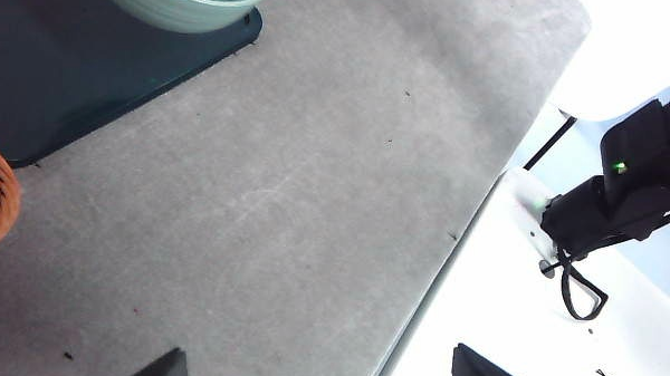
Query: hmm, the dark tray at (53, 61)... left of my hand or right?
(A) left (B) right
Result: A
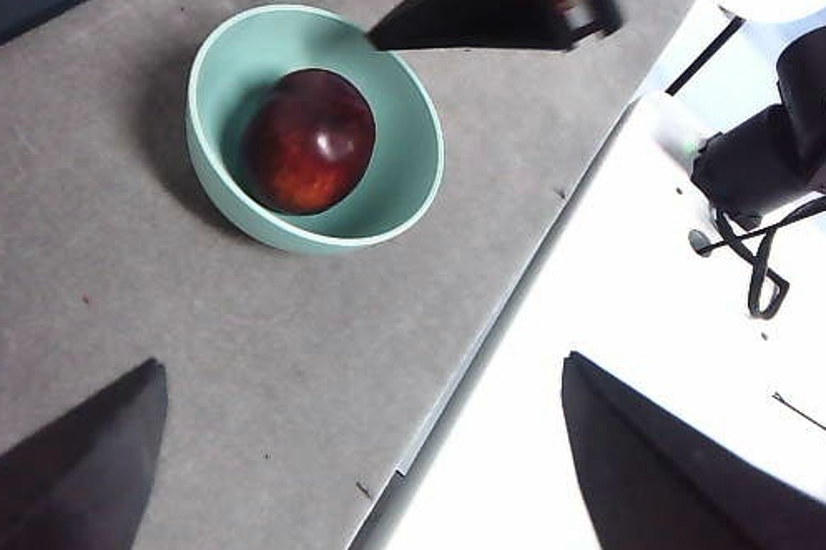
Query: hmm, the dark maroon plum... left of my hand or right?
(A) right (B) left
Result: B
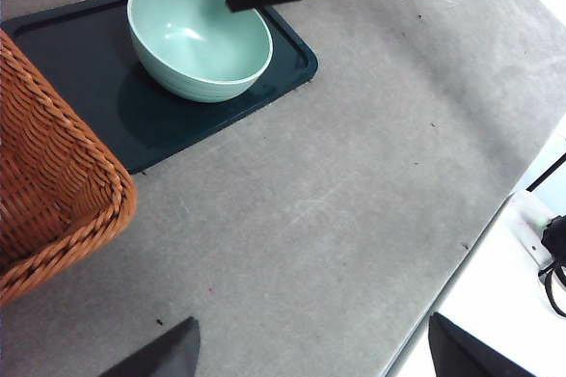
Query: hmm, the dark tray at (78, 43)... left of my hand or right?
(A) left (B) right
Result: A
